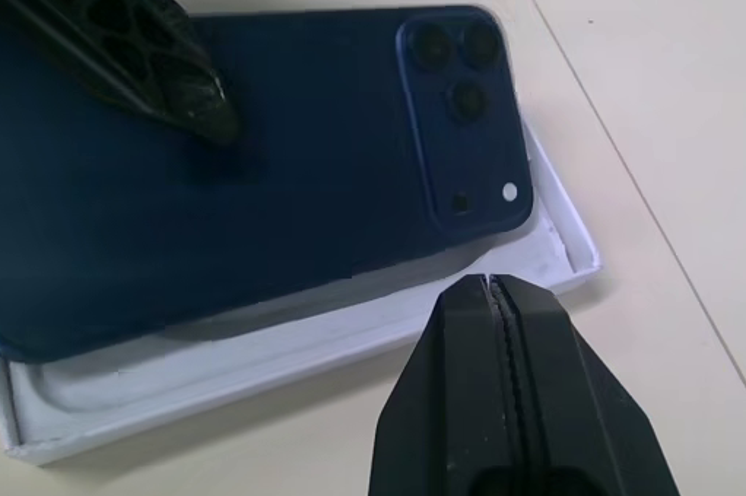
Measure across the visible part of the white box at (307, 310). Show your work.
Real size ≈ 19.1 cm
Opposite edges: (5, 445), (566, 195)
Size in pixels = √((566 − 5)² + (445 − 195)²) = 614 px
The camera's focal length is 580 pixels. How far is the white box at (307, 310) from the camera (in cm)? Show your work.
Depth = focal length × real size / size in pixels = 580 × 19.1 / 614 = 18.0 cm
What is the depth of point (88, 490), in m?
0.143
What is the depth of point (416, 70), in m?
0.181
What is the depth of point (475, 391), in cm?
6.5
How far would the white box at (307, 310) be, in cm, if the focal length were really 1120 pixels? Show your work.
Depth = focal length × real size / size in pixels = 1120 × 19.1 / 614 = 34.8 cm
